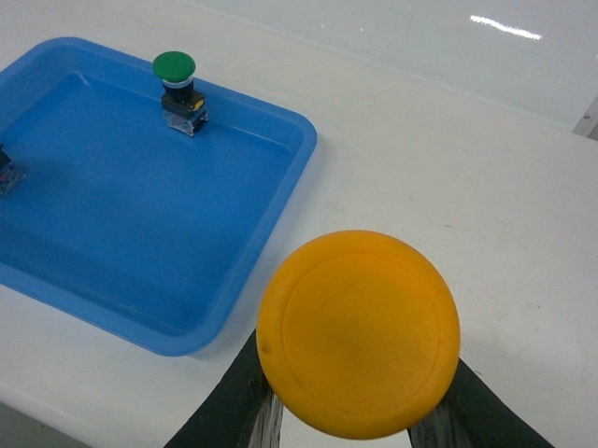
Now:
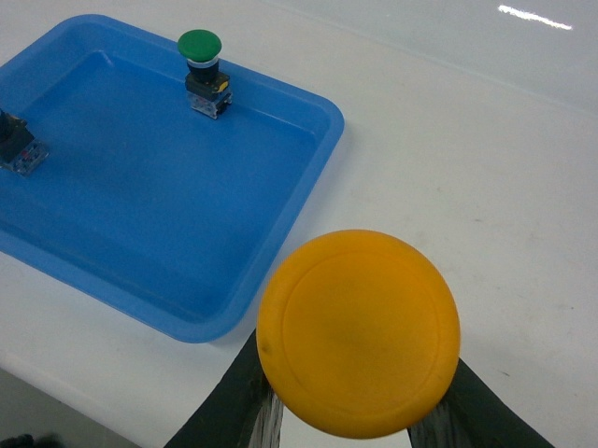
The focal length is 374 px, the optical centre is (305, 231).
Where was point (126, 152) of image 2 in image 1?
[104, 171]
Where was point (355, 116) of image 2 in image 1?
[328, 129]
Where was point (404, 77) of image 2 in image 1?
[374, 91]
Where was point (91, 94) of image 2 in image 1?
[68, 115]
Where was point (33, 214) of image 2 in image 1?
[10, 235]
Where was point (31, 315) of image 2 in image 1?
[9, 336]
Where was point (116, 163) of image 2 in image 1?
[94, 182]
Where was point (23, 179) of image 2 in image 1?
[0, 201]
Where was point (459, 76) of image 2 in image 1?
[427, 88]
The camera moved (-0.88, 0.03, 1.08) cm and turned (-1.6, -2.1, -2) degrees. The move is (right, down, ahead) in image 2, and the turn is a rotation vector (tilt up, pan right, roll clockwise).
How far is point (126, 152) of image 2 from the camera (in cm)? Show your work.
Same point in image 1: (104, 171)
Lens distortion: small
Without the rotation = (104, 171) rotated by (1.6, 2.1, 2) degrees = (123, 155)
Disparity in x = 123 − 126 = -3 px, too small to triangulate
Depth by eye ≈ 36.1 cm
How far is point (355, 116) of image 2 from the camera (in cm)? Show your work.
Same point in image 1: (328, 129)
Lens distortion: small
Without the rotation = (328, 129) rotated by (1.6, 2.1, 2) degrees = (346, 118)
Disparity in x = 346 − 355 = -9 px, too small to triangulate
Depth by eye ≈ 40.9 cm
